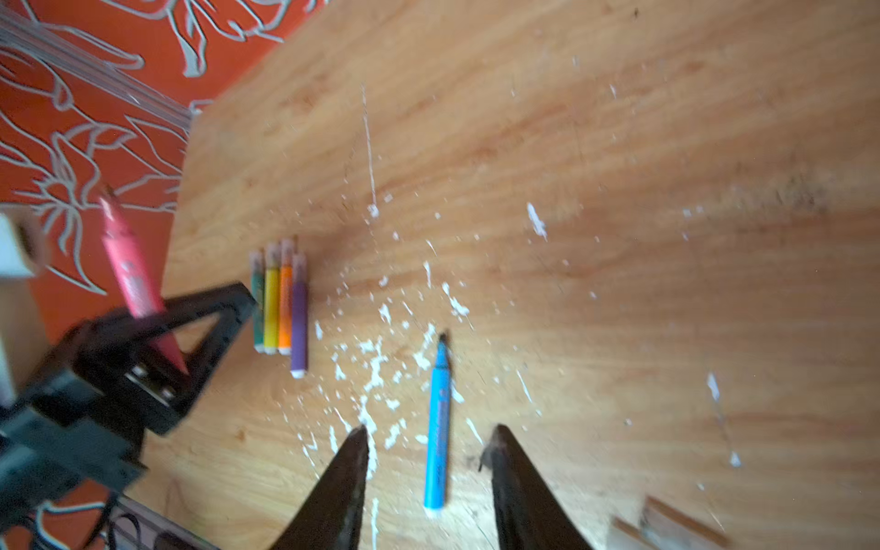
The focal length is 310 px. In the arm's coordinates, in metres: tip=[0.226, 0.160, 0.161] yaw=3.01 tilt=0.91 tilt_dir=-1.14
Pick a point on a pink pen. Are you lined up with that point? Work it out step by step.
Pink pen: pixel (145, 302)
Going straight down, the gripper lands at: (545, 393)
Error right in the image ≈ -0.180 m
Error up in the image ≈ 0.052 m
Image right, in the arm's axes = (cos(yaw), sin(yaw)) = (cos(3.01), sin(3.01)) = (-0.991, 0.131)
Image up, in the arm's axes = (-sin(yaw), cos(yaw)) = (-0.131, -0.991)
Move = error right * image right + error up * image up = -0.180 * (-0.991, 0.131) + 0.052 * (-0.131, -0.991) = (0.172, -0.075) m
Goal = tip + move = (0.226, 0.160) + (0.172, -0.075) = (0.398, 0.085) m
Length of the move = sqrt(0.172^2 + (-0.075)^2) = 0.188 m
Lined up (within 0.02 m)? 0.188 >= 0.02, so no
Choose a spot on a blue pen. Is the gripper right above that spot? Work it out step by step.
Blue pen: pixel (438, 430)
Going straight down, the gripper lands at: (545, 393)
Error right in the image ≈ -0.078 m
Error up in the image ≈ -0.028 m
Image right, in the arm's axes = (cos(yaw), sin(yaw)) = (cos(3.01), sin(3.01)) = (-0.991, 0.131)
Image up, in the arm's axes = (-sin(yaw), cos(yaw)) = (-0.131, -0.991)
Move = error right * image right + error up * image up = -0.078 * (-0.991, 0.131) + (-0.028) * (-0.131, -0.991) = (0.081, 0.018) m
Goal = tip + move = (0.226, 0.160) + (0.081, 0.018) = (0.307, 0.178) m
Length of the move = sqrt(0.081^2 + 0.018^2) = 0.083 m
Lined up (within 0.02 m)? 0.083 >= 0.02, so no
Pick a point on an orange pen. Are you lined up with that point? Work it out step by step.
Orange pen: pixel (288, 247)
Going straight down, the gripper lands at: (545, 393)
Error right in the image ≈ -0.303 m
Error up in the image ≈ 0.150 m
Image right, in the arm's axes = (cos(yaw), sin(yaw)) = (cos(3.01), sin(3.01)) = (-0.991, 0.131)
Image up, in the arm's axes = (-sin(yaw), cos(yaw)) = (-0.131, -0.991)
Move = error right * image right + error up * image up = -0.303 * (-0.991, 0.131) + 0.150 * (-0.131, -0.991) = (0.281, -0.188) m
Goal = tip + move = (0.226, 0.160) + (0.281, -0.188) = (0.507, -0.028) m
Length of the move = sqrt(0.281^2 + (-0.188)^2) = 0.338 m
Lined up (within 0.02 m)? 0.338 >= 0.02, so no
